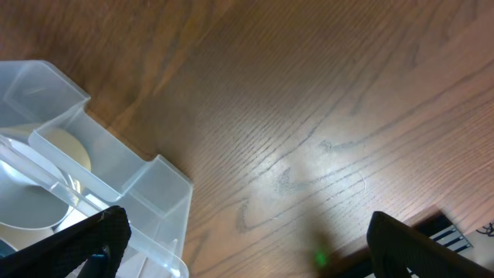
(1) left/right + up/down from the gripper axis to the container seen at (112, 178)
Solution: Left by 17.9 cm; down by 11.8 cm
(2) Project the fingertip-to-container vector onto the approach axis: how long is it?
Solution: About 20.9 cm
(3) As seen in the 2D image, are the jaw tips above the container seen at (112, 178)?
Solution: No
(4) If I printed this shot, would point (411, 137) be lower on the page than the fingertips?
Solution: No
